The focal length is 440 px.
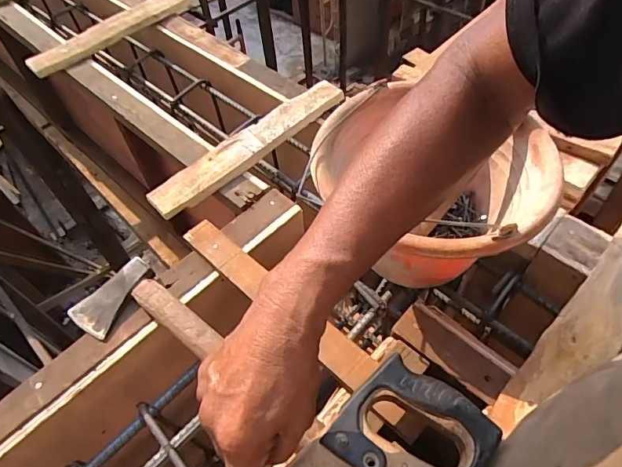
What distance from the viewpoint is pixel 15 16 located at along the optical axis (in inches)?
37.06

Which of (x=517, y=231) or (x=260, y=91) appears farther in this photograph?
(x=260, y=91)

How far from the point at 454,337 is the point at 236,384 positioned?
0.280 metres

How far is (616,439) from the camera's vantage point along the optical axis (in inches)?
13.09

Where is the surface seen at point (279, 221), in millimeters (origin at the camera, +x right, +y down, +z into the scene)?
(-42, -16, 588)

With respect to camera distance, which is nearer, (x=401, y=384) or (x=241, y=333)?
(x=241, y=333)

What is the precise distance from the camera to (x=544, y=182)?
0.445m

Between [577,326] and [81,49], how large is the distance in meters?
0.916

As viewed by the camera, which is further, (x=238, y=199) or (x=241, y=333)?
(x=238, y=199)

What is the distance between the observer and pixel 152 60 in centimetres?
90.7

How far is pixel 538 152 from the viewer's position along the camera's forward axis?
1.570 ft

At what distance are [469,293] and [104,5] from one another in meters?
0.988

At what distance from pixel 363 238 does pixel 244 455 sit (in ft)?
0.522

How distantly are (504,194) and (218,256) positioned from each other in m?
0.353

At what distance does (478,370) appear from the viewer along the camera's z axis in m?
0.452

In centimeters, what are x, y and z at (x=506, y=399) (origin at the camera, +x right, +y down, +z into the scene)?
(18.6, 15.8, 42.2)

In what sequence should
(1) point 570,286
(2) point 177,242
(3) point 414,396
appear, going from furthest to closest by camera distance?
(2) point 177,242, (1) point 570,286, (3) point 414,396

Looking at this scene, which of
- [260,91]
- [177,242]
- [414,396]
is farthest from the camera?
[177,242]

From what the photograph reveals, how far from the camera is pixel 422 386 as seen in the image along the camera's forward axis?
0.388m

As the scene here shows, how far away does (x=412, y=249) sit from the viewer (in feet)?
1.332

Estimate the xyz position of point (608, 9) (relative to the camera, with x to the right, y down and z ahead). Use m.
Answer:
(0.142, -0.107, 0.213)

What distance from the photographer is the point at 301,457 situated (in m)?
0.355

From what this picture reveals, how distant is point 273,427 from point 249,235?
0.323 meters
